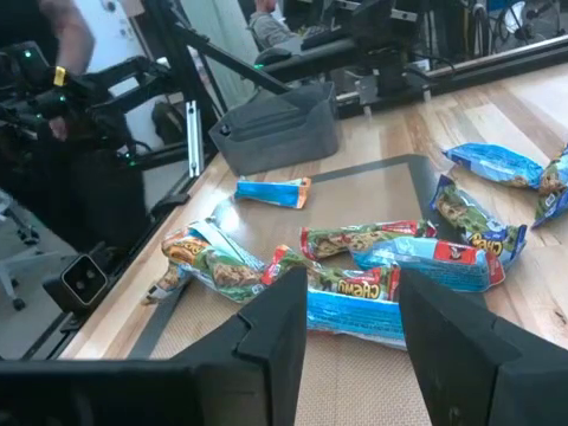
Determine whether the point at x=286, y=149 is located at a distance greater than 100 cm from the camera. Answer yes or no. no
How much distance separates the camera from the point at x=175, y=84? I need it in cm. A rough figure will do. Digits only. 74
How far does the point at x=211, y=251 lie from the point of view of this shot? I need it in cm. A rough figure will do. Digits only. 38
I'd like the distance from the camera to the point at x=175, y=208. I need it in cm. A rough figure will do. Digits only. 61
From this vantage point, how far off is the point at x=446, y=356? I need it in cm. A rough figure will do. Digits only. 7
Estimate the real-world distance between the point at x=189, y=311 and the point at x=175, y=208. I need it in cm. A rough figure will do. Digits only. 27
